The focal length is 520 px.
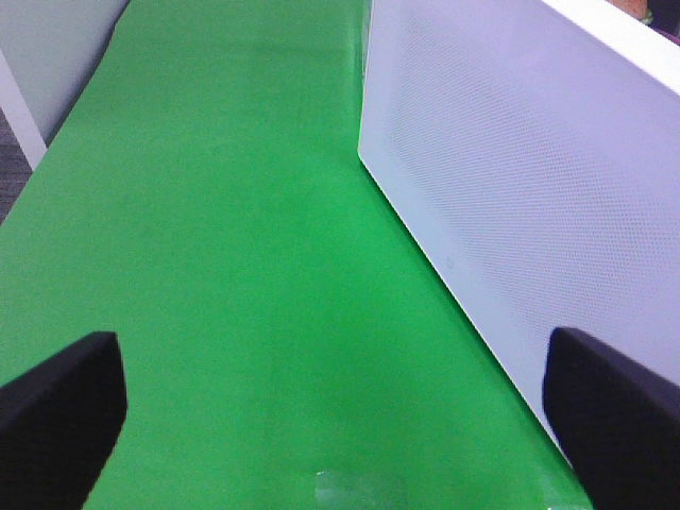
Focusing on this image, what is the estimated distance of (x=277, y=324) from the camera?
1.353ft

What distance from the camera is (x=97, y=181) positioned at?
51.5 centimetres

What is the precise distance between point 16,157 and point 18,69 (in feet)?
0.39

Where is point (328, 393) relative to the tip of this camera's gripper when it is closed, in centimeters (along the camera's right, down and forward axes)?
(-0.7, 8.4, 25.5)

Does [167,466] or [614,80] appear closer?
[614,80]

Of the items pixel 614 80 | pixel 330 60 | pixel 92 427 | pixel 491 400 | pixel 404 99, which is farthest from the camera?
pixel 330 60

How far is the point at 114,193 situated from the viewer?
0.50 meters

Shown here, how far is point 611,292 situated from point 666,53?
0.12 meters

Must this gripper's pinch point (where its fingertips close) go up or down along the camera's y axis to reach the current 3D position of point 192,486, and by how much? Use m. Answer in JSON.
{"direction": "down", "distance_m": 0.129}

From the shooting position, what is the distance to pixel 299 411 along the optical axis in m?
0.37

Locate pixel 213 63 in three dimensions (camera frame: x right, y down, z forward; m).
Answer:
(-0.155, -0.209, 0.653)

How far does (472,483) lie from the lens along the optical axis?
33.8cm

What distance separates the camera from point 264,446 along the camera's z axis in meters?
0.35

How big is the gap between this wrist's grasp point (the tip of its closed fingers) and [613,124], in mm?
190

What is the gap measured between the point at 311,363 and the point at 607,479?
304 mm

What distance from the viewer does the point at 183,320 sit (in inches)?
16.27

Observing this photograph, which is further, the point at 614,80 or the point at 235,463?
the point at 235,463

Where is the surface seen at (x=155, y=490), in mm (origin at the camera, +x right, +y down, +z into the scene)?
(-115, 163, 333)

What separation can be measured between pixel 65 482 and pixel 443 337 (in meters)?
0.34

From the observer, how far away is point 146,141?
55.5 cm

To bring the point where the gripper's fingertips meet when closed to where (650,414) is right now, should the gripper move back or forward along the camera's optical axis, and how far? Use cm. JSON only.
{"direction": "back", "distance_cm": 3.5}

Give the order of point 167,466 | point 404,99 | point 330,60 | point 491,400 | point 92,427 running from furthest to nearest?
point 330,60 > point 404,99 > point 491,400 > point 167,466 > point 92,427

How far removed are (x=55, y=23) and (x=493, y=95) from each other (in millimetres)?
509

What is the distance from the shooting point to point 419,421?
0.36 m

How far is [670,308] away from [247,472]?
0.26m

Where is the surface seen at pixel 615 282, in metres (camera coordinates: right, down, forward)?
(0.138, 0.025, 0.264)

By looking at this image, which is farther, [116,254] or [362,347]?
[116,254]
